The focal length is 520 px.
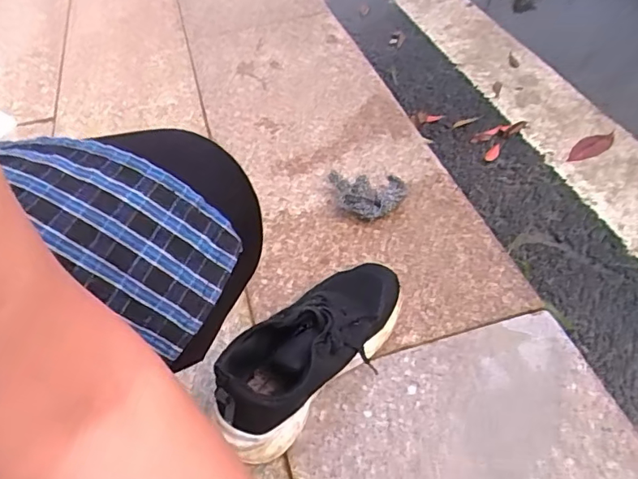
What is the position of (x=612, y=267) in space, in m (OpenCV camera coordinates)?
(0.378, 0.036, 0.675)

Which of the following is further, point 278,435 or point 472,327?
point 472,327

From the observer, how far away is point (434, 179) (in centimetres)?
73.2

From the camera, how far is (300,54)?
1009 mm

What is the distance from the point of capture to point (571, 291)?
662 mm

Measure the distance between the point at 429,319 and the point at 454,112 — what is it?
1.594 ft

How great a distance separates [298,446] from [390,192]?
34.1cm

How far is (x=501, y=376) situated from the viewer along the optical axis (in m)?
0.53

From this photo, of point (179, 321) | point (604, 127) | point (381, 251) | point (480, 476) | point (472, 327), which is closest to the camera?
point (179, 321)

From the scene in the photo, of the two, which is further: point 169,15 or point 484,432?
point 169,15

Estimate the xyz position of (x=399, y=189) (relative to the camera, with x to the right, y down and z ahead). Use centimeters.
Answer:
(10.7, -6.6, 69.2)

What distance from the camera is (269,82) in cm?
94.3

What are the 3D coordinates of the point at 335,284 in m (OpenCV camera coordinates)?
(0.018, 0.049, 0.566)

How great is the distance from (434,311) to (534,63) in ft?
2.10

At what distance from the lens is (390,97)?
87.9 cm

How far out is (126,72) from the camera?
1043 mm

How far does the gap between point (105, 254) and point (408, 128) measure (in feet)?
2.10

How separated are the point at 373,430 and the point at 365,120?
1.657ft

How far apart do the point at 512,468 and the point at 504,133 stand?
57.3cm

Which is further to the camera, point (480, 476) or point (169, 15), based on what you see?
point (169, 15)

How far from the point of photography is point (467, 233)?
659 millimetres

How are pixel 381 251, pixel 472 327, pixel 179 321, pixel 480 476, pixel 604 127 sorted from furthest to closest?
pixel 604 127 > pixel 381 251 > pixel 472 327 > pixel 480 476 > pixel 179 321

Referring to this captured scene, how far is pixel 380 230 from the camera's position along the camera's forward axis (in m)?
0.67
